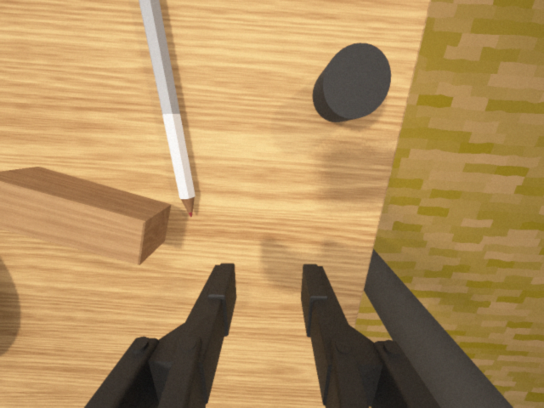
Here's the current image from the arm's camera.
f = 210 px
farther from camera: the pencil near x=167, y=99 than point x=293, y=225? No
depth from camera for the block near x=82, y=214
Reply in plain English. That's 4.7in.
Which is farther out, the cap near x=352, y=83 or point x=516, y=92? Reply in plain English. It's point x=516, y=92.
Compute the norm of the vector from the cap near x=352, y=83 to point x=516, y=92. Reply in plain English. Roughly 46.7in.
Which is the more faraway one, point x=116, y=271 or point x=537, y=36? Reply in plain English. It would be point x=537, y=36.
What distance separates point x=535, y=172 from the camera? Reply in plain English. Around 35.2in.
